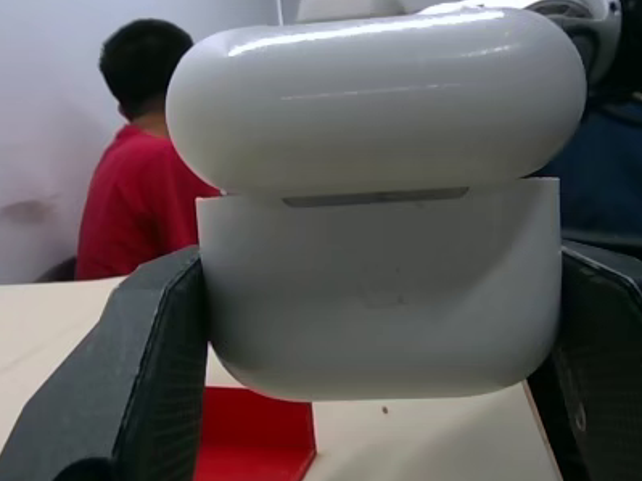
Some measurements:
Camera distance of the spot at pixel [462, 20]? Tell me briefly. The camera is 8 cm from the spot at pixel [462, 20].
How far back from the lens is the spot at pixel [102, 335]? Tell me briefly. Maybe 7 cm.
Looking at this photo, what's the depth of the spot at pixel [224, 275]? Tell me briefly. Roughly 9 cm.
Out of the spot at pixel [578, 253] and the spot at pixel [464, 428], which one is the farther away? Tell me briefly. The spot at pixel [464, 428] is further.
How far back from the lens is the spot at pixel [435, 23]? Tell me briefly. Somewhere near 8 cm.
